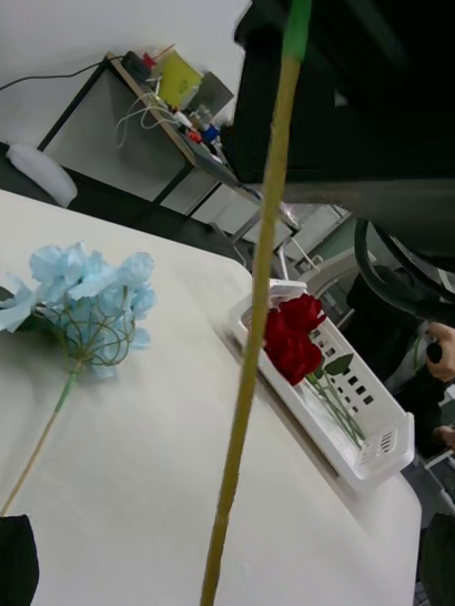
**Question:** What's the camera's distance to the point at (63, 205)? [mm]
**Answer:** about 2289mm

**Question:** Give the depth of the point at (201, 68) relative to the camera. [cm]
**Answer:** about 250.3cm

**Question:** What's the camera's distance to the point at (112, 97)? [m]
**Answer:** about 2.333m

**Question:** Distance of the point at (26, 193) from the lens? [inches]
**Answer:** about 81.9in

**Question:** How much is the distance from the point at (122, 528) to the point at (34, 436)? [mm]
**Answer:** about 100mm

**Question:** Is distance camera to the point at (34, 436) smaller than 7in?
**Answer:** no

